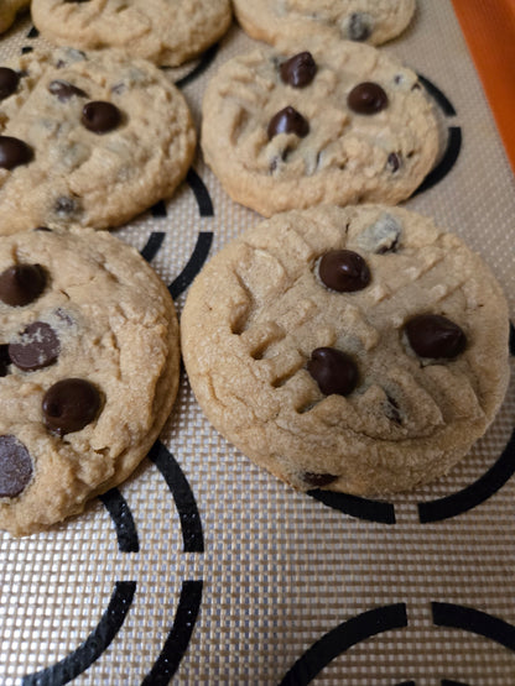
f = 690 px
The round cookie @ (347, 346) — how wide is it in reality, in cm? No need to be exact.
approx. 7 centimetres
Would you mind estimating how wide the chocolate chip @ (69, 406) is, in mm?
approx. 12 millimetres
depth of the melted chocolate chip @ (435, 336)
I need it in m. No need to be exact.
approx. 0.14 metres
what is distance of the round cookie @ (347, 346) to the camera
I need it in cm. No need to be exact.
approx. 14 centimetres
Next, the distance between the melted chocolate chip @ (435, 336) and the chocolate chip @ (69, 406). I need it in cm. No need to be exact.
approx. 7 centimetres
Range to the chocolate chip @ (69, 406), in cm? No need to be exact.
approx. 14 centimetres
